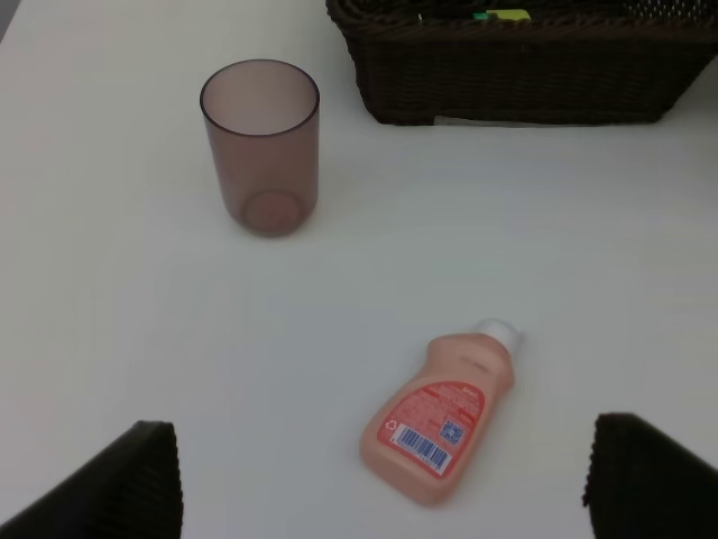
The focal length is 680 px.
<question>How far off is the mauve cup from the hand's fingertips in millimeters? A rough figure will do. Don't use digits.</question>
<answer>Two hundred eighty-seven millimetres</answer>
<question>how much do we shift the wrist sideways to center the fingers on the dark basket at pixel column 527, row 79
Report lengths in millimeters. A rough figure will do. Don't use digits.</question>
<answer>Right by one hundred fifteen millimetres</answer>
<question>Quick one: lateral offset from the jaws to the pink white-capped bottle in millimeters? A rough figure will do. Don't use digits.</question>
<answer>Right by forty millimetres</answer>
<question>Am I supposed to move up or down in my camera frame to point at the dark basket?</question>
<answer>Up</answer>
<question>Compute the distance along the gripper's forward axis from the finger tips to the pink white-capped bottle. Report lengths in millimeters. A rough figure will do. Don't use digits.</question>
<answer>Two hundred one millimetres</answer>
